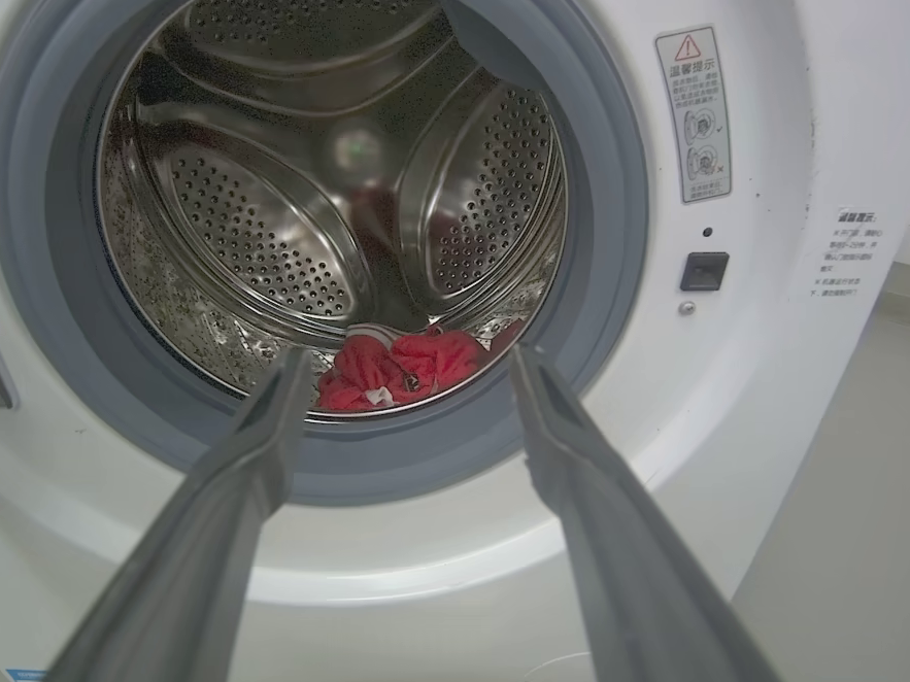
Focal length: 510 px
- the sticker aperture needed: 2.6 centimetres
- the sticker length: 8.2 centimetres
